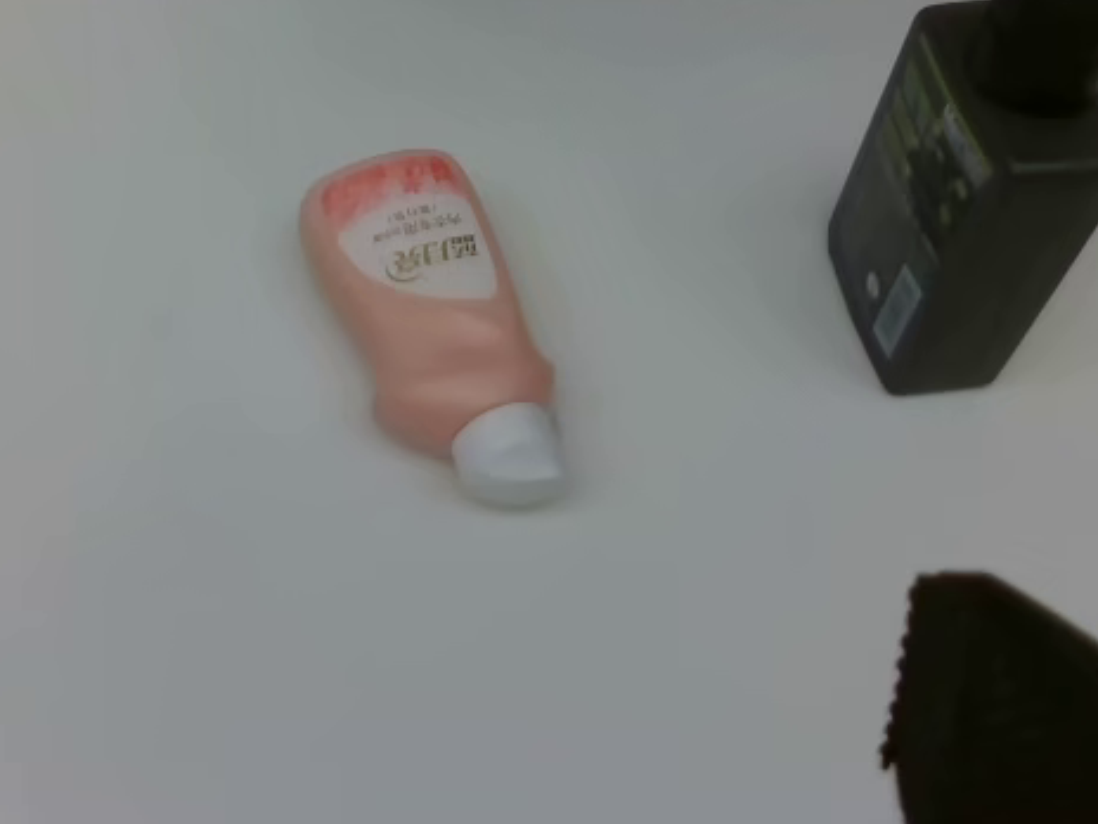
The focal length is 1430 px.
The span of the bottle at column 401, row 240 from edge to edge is 1.8 inches.
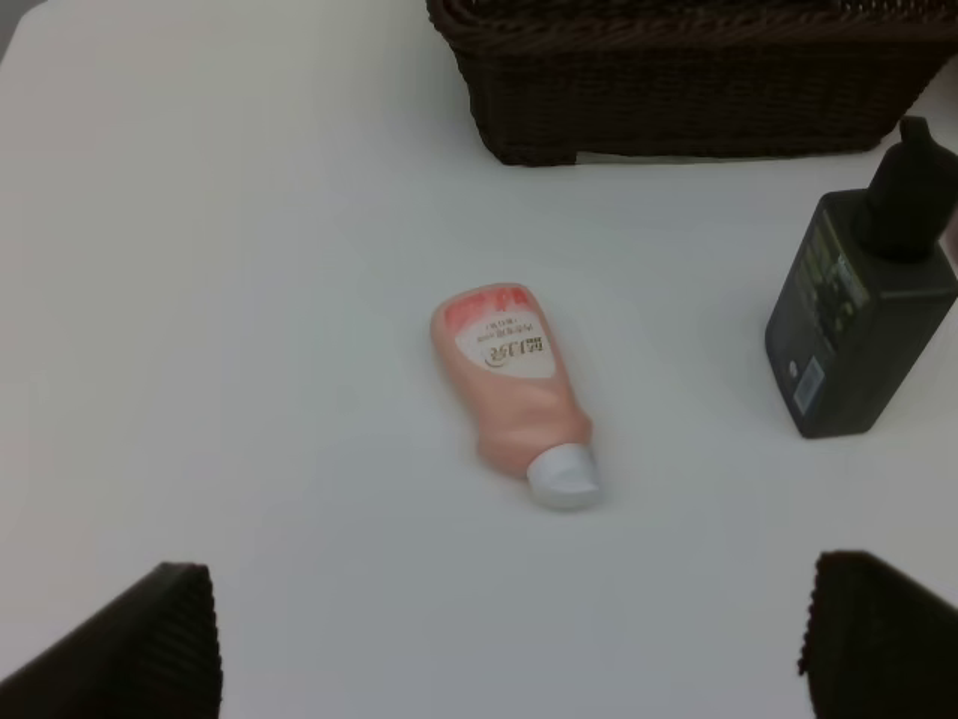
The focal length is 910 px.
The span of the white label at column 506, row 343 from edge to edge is 1.7 inches.
